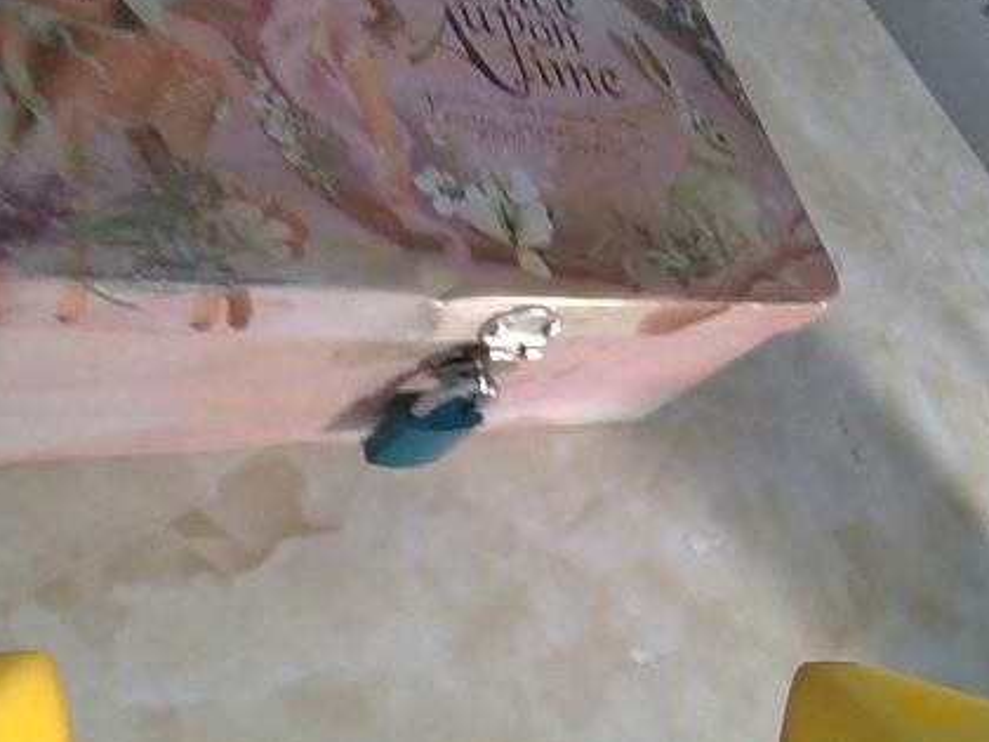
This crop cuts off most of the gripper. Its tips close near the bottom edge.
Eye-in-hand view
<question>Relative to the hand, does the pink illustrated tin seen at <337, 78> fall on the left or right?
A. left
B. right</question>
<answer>A</answer>
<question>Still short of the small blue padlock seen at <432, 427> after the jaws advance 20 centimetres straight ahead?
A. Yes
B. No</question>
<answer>B</answer>
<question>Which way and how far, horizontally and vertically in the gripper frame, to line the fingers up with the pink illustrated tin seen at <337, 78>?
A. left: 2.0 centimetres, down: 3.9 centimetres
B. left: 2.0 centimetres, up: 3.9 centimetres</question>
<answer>B</answer>
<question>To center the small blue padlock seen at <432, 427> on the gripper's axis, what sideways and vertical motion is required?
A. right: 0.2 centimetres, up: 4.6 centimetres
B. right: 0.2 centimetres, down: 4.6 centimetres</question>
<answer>B</answer>
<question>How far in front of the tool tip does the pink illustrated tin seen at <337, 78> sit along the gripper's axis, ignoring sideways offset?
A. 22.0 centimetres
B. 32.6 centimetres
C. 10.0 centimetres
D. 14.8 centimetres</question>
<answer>D</answer>
